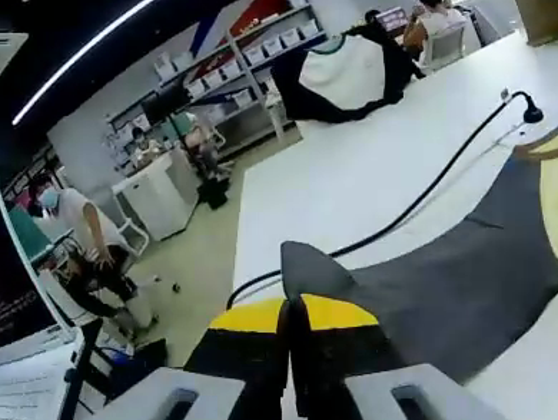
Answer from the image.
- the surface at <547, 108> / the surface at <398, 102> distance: 47.7 cm
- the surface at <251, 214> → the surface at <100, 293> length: 184.4 cm
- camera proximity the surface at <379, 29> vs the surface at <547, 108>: the surface at <547, 108>
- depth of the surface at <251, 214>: 61.6 cm
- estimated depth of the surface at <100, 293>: 184.5 cm
